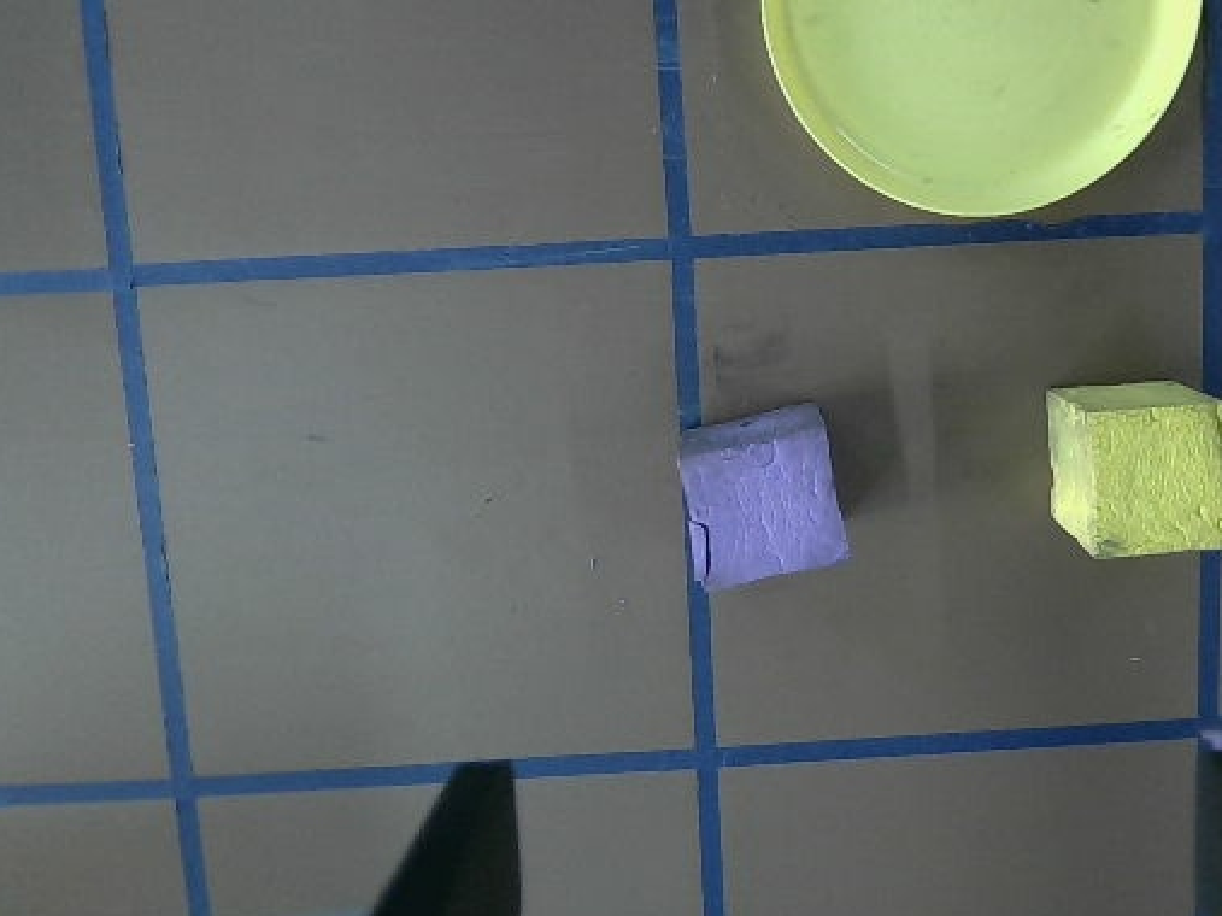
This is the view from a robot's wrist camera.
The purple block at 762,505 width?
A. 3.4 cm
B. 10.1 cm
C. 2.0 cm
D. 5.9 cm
D.
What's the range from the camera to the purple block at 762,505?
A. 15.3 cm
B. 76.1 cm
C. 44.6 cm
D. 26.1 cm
C.
